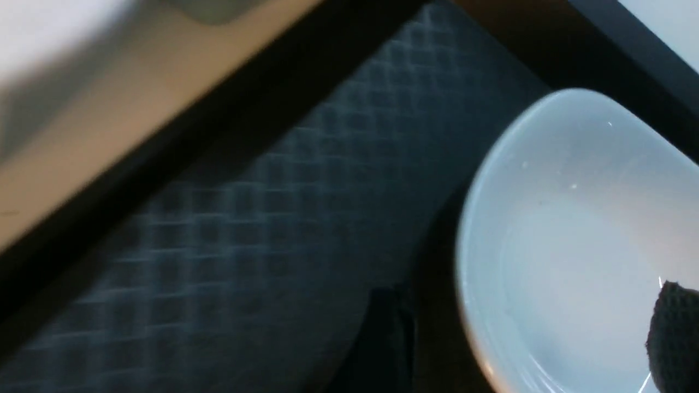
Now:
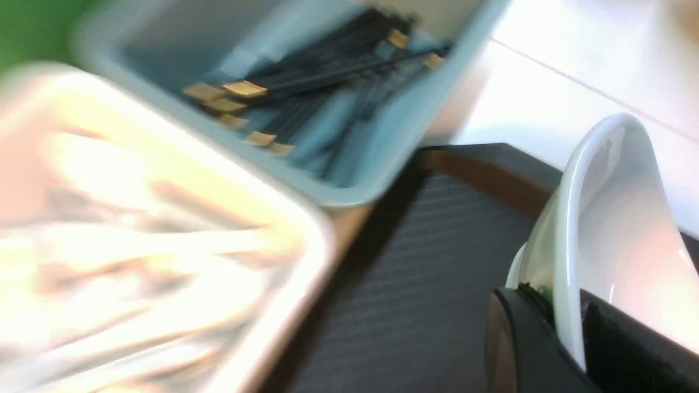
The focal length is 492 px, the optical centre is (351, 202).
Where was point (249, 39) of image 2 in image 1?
out of view
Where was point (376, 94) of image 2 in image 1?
out of view
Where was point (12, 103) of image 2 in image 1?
out of view
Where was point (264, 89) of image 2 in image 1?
out of view
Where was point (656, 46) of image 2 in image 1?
out of view
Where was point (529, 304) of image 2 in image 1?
on the gripper
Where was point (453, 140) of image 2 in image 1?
out of view
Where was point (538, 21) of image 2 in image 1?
out of view
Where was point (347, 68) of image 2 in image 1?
out of view
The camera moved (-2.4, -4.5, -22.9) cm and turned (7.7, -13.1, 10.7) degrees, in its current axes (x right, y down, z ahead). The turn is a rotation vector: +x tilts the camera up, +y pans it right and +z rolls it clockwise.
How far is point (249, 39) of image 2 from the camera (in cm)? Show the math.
Same point in image 1: out of view, so can't triangulate
Depth by eye ~ 50.2 cm
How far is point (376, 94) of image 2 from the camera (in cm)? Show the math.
Same point in image 1: out of view, so can't triangulate
Depth by eye ~ 49.6 cm
